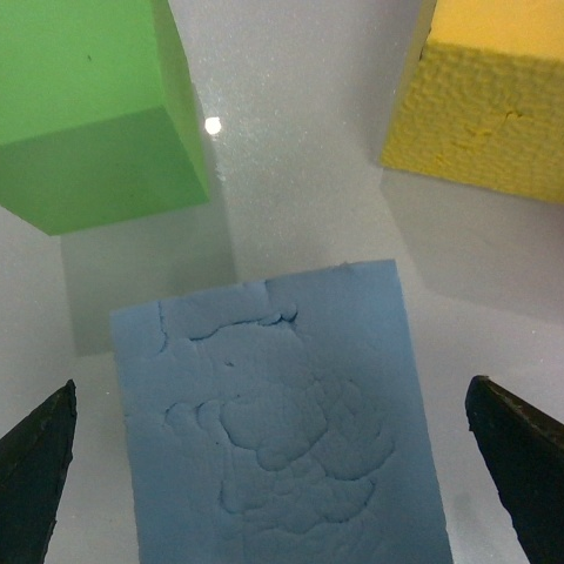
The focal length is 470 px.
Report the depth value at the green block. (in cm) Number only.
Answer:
11.2
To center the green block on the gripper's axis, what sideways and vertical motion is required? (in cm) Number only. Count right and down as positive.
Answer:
(-4.4, -5.0)
